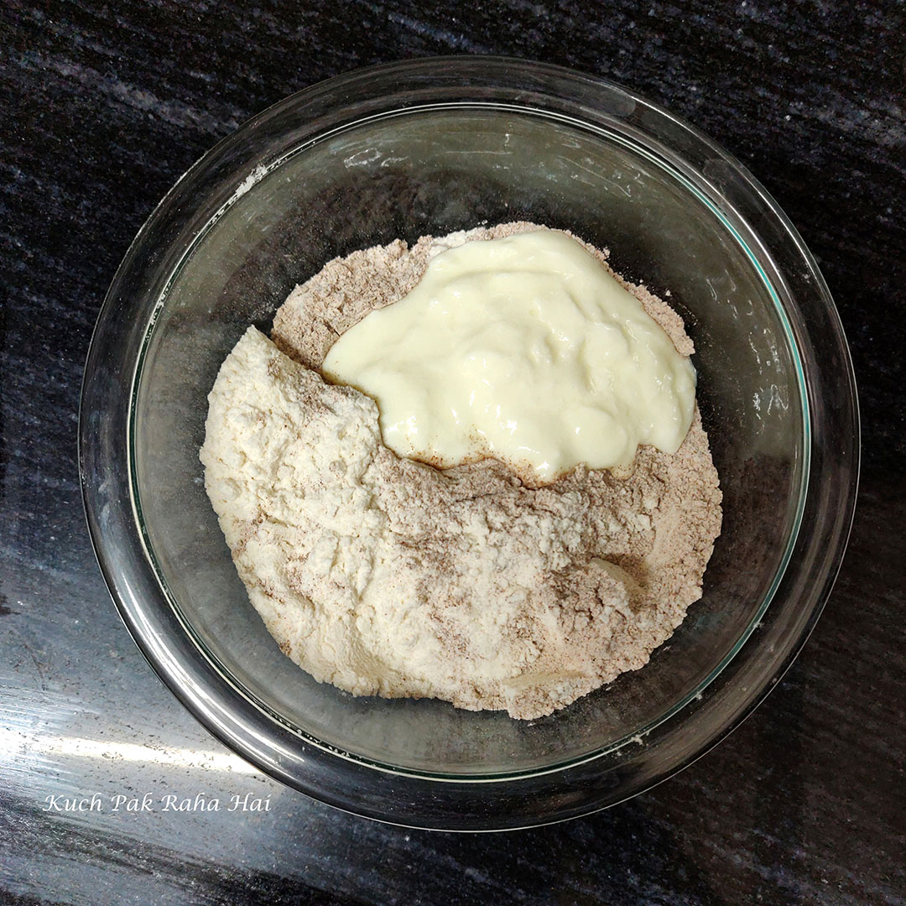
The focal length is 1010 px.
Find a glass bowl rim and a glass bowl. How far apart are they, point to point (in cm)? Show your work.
Glass bowl rim: pixel (155, 601), depth: about 30.4 cm
Glass bowl: pixel (444, 188), depth: about 32.1 cm
Gap in the image plane: about 15.5 cm
Depth gap = 32.1 - 30.4 = 1.7 cm
Straight-line distance = sqrt(gap in the image plane^2 + depth gap^2) = sqrt(15.5^2 + 1.7^2) = 15.6 cm
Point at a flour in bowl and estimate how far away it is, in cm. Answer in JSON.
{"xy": [440, 532], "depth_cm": 28.7}
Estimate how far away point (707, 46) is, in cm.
32.5
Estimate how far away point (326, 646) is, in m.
0.294
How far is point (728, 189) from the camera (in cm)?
29.9
